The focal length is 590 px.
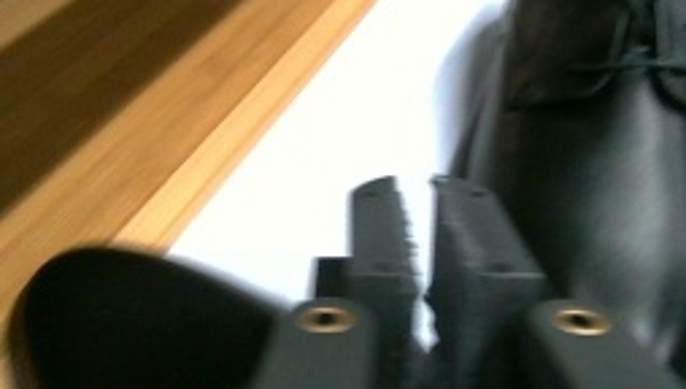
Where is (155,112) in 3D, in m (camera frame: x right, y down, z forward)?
(-0.100, -0.044, 0.316)

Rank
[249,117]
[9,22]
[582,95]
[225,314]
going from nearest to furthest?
[225,314] → [582,95] → [249,117] → [9,22]

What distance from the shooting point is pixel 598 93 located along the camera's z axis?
211 mm

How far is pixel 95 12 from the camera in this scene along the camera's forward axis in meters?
0.366

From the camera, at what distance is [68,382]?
186 mm

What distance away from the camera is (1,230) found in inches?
10.58

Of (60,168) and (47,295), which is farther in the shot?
(60,168)

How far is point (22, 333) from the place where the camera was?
0.201 metres

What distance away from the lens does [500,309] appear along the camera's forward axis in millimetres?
78

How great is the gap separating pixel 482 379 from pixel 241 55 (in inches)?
11.69

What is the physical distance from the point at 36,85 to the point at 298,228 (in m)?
0.172

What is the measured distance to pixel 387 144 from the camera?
0.311 meters

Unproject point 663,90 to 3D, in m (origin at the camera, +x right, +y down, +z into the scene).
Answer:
(0.116, -0.038, 0.206)

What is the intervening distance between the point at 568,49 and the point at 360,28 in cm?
16.9

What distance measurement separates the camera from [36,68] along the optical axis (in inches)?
13.12

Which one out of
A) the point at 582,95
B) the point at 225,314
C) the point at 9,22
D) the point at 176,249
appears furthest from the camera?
the point at 9,22

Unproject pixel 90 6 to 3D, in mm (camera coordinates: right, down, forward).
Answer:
(-157, -117, 369)

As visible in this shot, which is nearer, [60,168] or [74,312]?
[74,312]

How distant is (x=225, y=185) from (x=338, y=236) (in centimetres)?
6.3

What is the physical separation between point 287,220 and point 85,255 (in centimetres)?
9.5

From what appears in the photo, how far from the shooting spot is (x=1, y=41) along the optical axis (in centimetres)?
34.7

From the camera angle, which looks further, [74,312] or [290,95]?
[290,95]

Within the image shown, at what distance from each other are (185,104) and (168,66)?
0.033 m
